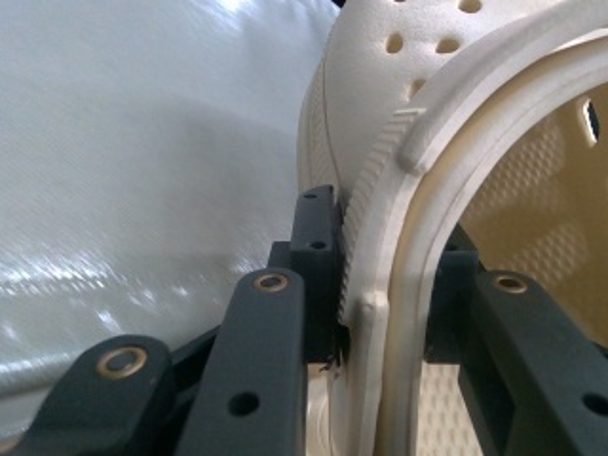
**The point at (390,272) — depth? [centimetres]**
7.7 cm.

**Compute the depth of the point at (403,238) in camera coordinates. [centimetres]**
7.6 cm.

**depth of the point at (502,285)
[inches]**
2.9 in.

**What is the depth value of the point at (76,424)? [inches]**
2.0 in.

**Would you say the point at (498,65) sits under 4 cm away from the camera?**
No.

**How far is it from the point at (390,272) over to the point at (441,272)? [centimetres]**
1.1 cm.

